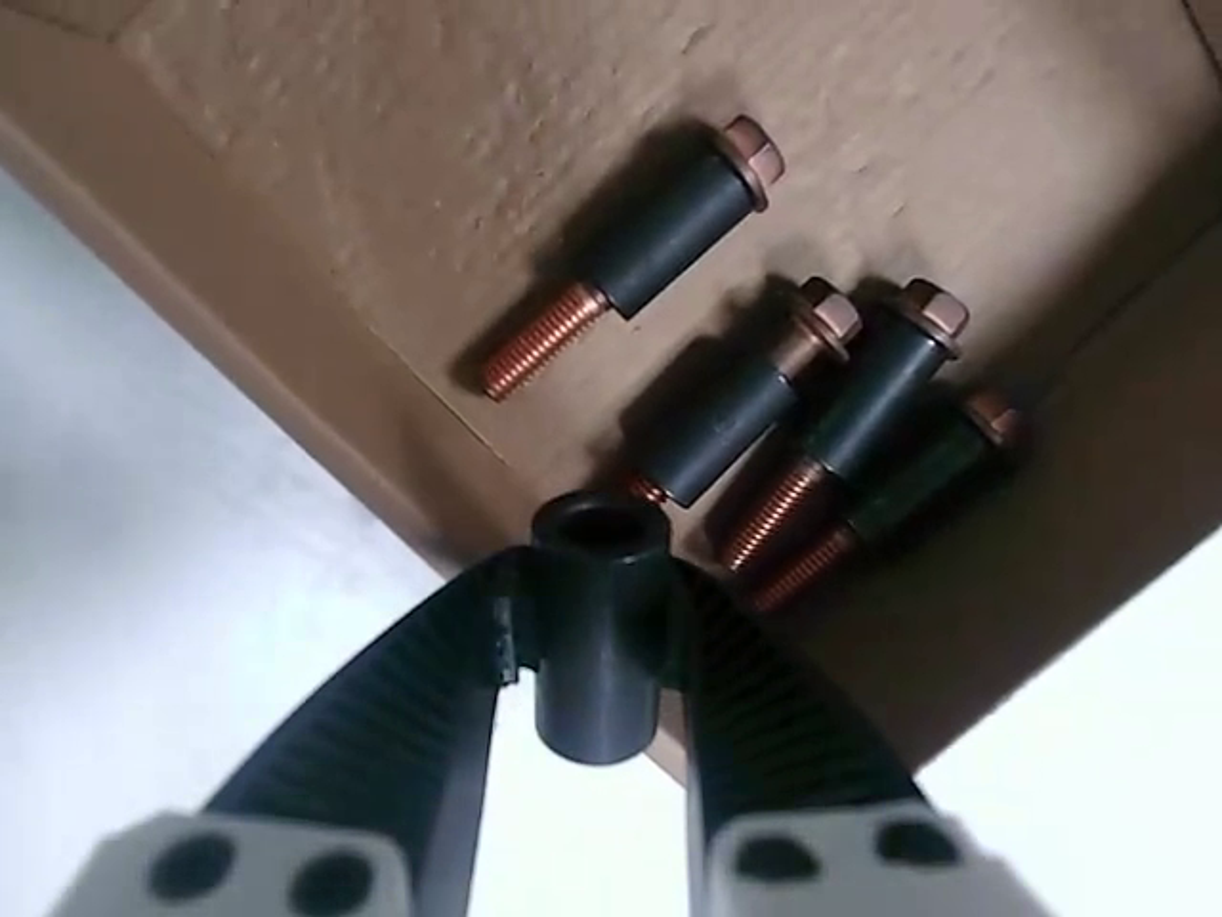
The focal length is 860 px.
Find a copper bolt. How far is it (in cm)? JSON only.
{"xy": [579, 306], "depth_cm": 17.2}
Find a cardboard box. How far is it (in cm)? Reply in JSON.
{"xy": [337, 186], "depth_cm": 17.0}
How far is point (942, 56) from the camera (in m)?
0.180
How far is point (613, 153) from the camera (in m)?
0.176
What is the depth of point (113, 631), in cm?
18.9
